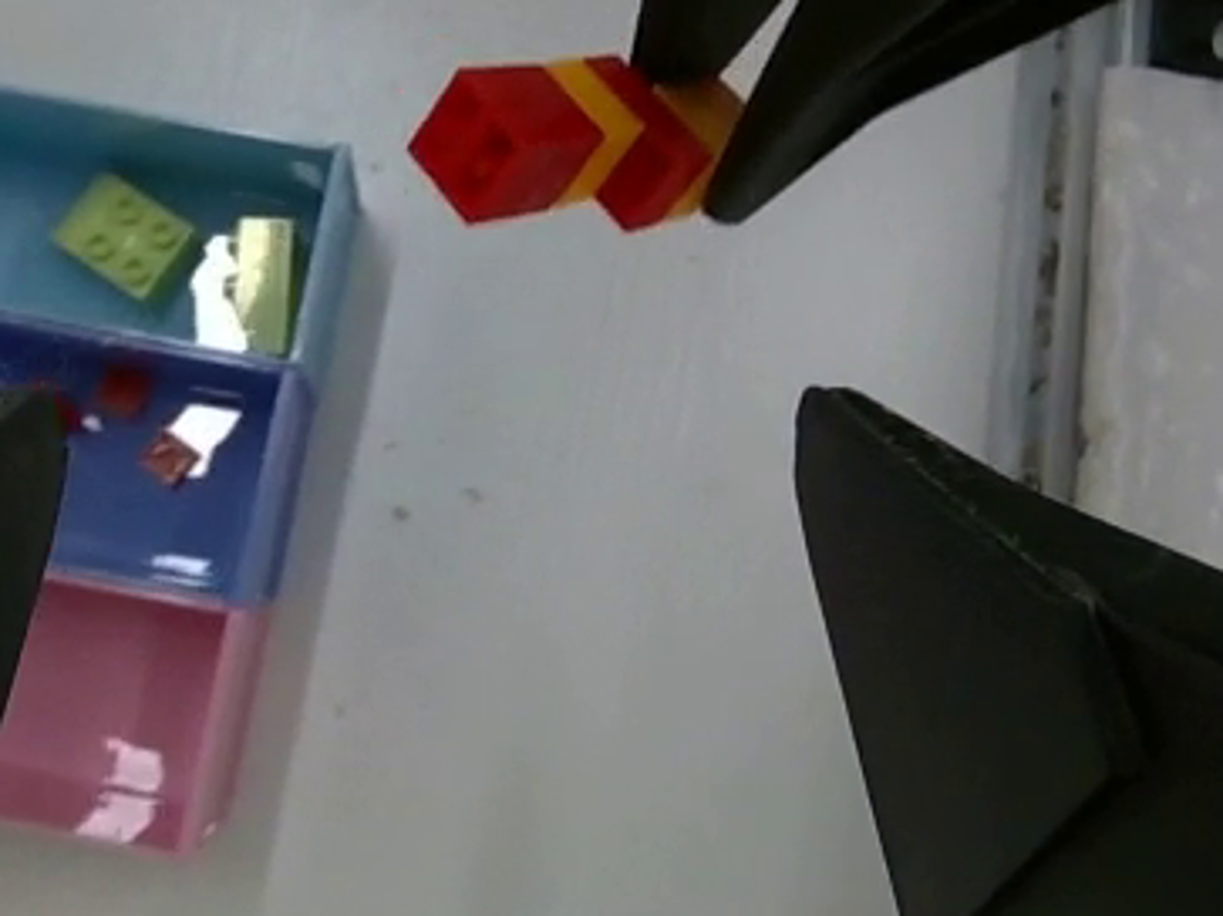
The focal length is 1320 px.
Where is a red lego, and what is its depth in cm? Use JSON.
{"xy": [507, 139], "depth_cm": 18.1}
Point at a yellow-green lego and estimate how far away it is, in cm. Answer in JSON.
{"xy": [116, 230], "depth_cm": 47.0}
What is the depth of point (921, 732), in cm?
10.8
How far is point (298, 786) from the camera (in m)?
0.452
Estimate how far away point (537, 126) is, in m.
0.185
